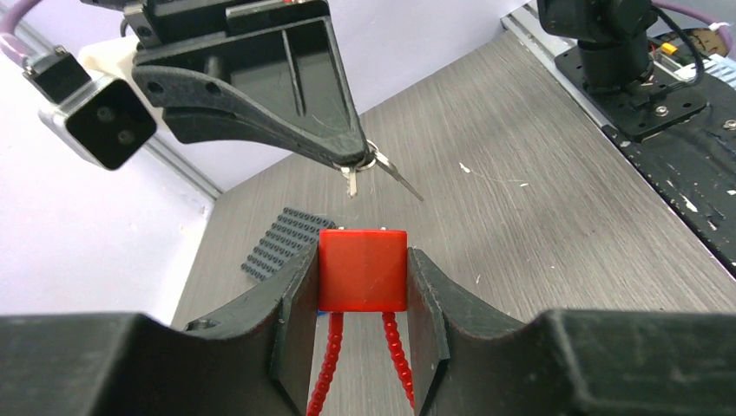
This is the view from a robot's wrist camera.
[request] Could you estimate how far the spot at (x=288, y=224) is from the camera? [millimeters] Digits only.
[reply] 600
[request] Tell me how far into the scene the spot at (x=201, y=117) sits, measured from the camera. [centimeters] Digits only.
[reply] 19.7
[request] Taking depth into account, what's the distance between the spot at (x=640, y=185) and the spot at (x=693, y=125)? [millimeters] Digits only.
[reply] 80
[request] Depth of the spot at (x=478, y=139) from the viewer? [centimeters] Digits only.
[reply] 51.0
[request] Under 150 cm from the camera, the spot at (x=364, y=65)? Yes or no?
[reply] yes
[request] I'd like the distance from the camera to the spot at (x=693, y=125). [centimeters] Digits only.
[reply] 35.2
